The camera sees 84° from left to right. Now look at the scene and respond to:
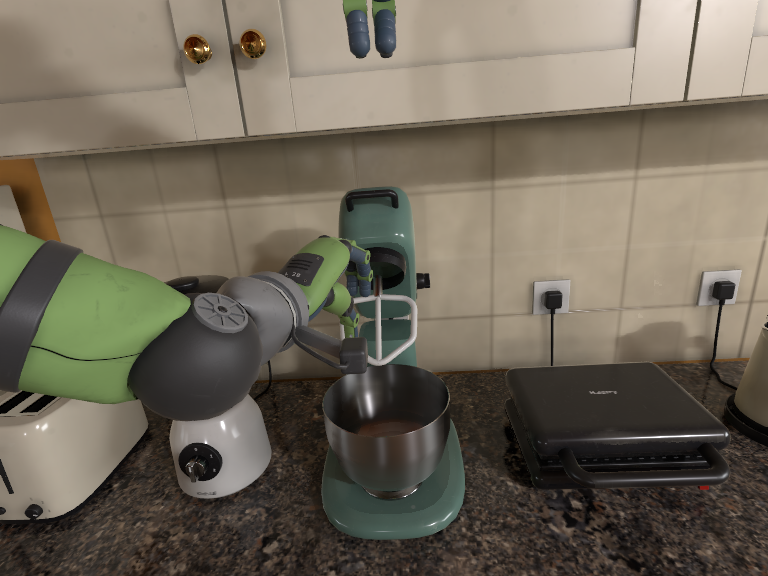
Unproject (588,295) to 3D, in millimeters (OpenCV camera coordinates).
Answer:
(484, 18, 1017)

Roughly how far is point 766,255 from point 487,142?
687 mm

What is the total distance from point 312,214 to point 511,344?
0.576m

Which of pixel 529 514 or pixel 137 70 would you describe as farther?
pixel 529 514

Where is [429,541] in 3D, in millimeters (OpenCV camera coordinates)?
(68, 380, 644)

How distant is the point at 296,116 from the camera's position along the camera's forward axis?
23.61 inches

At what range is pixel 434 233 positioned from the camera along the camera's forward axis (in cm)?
98.1

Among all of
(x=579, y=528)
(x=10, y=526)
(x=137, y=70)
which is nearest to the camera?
(x=137, y=70)

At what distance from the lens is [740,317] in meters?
1.021

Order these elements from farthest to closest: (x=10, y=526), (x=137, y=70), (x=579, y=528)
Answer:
(x=10, y=526) > (x=579, y=528) > (x=137, y=70)

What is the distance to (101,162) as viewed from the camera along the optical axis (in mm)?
956

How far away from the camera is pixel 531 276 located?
100.7 centimetres

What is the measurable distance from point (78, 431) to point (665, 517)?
0.966 m

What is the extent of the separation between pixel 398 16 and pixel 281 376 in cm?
85.9

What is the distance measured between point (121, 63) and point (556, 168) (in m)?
0.806

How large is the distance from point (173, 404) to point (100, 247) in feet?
3.210

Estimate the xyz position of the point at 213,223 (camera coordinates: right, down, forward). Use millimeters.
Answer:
(-394, -149, 993)

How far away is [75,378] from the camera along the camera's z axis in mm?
211

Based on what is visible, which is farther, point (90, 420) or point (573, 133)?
point (573, 133)

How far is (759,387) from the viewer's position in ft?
2.558

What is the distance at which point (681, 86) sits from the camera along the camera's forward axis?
0.570 m

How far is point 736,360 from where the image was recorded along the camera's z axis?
106.0 centimetres

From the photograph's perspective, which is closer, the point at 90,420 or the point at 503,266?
the point at 90,420
